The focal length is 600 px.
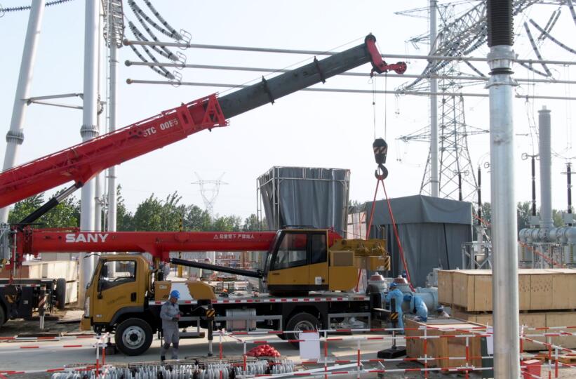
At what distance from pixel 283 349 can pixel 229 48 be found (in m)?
7.56

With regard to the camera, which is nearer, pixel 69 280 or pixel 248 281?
pixel 248 281

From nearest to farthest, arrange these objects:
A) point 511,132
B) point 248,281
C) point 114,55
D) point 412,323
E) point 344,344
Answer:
1. point 511,132
2. point 412,323
3. point 344,344
4. point 248,281
5. point 114,55

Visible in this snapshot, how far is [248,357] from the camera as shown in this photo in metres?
11.5

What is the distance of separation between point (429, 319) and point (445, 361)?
2069 millimetres

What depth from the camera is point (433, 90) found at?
1139 inches

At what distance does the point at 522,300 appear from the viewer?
14.2 m

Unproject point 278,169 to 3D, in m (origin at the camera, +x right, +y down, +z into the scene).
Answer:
(-0.33, -0.71, 21.50)

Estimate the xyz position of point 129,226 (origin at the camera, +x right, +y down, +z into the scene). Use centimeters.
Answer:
(-1735, 403, 6600)

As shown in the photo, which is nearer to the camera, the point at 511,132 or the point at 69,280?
the point at 511,132

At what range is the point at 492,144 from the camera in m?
5.72

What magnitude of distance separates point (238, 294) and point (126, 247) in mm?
3081

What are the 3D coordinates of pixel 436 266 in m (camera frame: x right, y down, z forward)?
(5.92, 3.06, 24.02)

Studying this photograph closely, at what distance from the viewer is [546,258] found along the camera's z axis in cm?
3170

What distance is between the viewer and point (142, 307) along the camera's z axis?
13859mm

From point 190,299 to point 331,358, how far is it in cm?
353

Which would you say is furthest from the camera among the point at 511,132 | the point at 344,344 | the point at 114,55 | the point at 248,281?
the point at 114,55

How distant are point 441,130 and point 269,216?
28.3m

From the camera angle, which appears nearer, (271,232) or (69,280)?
(271,232)

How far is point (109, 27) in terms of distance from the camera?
22.2 m

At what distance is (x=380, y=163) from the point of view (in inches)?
591

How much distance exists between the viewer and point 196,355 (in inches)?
555

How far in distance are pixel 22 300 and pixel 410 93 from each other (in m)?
13.8
